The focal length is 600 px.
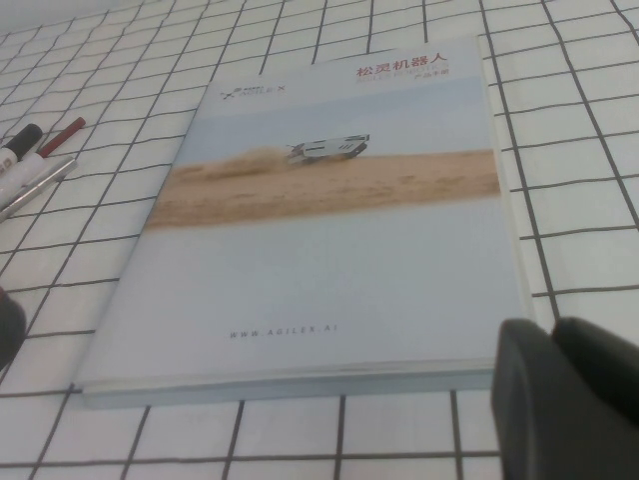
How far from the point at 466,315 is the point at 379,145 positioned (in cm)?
15.3

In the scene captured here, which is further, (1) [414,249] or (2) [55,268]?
(2) [55,268]

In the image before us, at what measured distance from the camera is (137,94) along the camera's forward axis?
22.33 inches

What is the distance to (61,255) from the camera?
0.409 metres

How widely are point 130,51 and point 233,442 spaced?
0.509 metres

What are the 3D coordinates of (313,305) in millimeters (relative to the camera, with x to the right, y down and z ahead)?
(1, 30, 305)

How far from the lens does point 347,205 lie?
0.354 m

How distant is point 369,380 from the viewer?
0.870ft

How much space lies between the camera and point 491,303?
273mm

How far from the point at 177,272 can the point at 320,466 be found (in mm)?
150

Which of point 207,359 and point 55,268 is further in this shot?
point 55,268

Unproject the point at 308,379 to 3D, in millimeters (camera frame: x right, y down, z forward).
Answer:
(-2, 60, 273)

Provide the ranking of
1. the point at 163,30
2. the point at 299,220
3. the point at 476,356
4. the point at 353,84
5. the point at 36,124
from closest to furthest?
the point at 476,356, the point at 299,220, the point at 353,84, the point at 36,124, the point at 163,30

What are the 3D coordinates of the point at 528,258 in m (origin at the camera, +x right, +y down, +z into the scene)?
(0.107, 0.006, 0.298)

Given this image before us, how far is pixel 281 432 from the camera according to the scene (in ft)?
0.870

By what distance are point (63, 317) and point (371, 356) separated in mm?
197

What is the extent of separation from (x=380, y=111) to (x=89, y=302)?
228 mm

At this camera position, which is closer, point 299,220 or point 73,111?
point 299,220

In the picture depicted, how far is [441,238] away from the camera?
0.312 m

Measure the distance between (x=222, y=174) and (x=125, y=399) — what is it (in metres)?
0.169

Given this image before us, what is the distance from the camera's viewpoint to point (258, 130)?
1.440ft

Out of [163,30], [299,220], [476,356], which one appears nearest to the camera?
[476,356]

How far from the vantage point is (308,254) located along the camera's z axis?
0.334 meters
